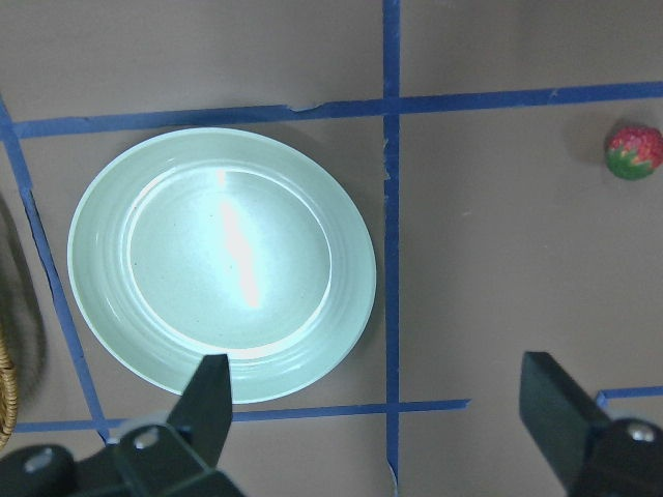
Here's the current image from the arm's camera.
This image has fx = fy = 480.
How far does the strawberry seen at <634, 152> sit to either side of the jaws? (in mm) No need to be exact. Reply in plain English.

159 mm right to line up with the strawberry seen at <634, 152>.

In gripper-forward terms, how far away is the strawberry seen at <634, 152> from the tips? (in mm) No need to be exact. Tell me briefly.

About 146 mm along the axis.

Find the distance between the plate seen at <352, 300> and the camera. (in mm) No need to be exact. Tell me briefly.

Approximately 331 mm.

